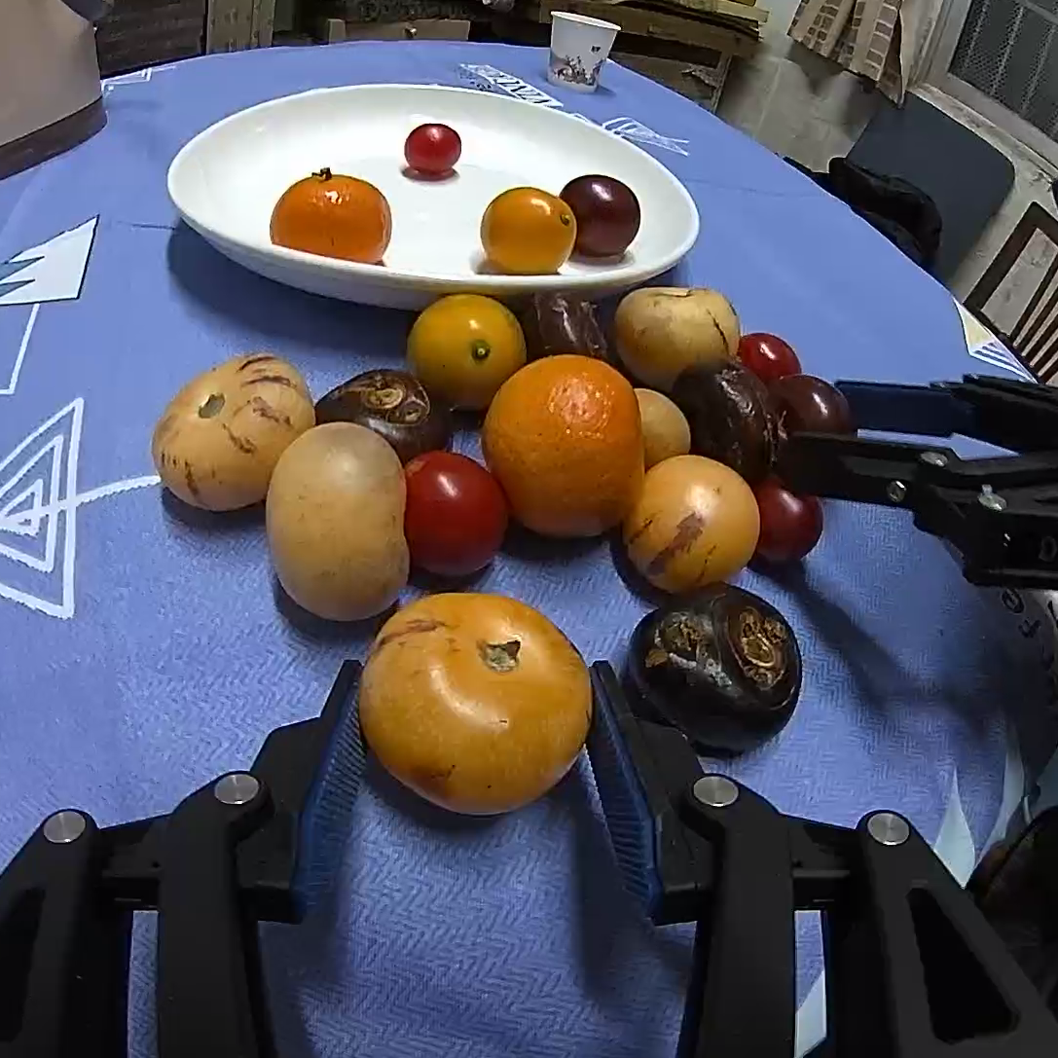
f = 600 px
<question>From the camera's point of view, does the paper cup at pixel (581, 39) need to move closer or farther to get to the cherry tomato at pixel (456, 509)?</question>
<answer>closer</answer>
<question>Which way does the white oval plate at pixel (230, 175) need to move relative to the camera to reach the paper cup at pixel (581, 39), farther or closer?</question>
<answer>farther</answer>
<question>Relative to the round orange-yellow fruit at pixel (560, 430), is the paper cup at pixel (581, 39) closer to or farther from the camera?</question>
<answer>farther</answer>
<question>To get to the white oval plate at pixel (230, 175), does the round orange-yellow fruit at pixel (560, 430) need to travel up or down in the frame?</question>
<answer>up</answer>
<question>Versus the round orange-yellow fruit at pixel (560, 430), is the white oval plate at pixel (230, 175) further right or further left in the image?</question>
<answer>left</answer>
